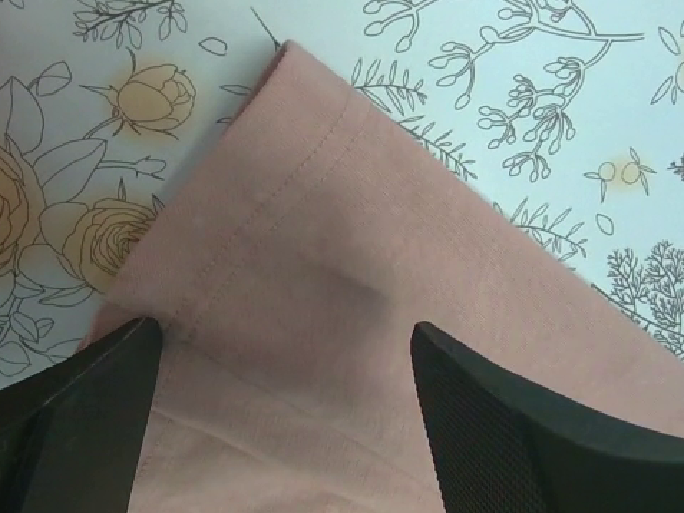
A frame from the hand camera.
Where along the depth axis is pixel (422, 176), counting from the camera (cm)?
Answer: 16.4 centimetres, roughly.
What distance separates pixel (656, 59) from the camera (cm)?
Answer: The camera is 18.0 centimetres from pixel (656, 59).
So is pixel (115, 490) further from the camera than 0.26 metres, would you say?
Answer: No
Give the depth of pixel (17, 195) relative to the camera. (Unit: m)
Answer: Close to 0.133 metres.
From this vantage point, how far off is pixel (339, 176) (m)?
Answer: Roughly 0.155 metres from the viewpoint.
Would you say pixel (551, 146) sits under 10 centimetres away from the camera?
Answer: No
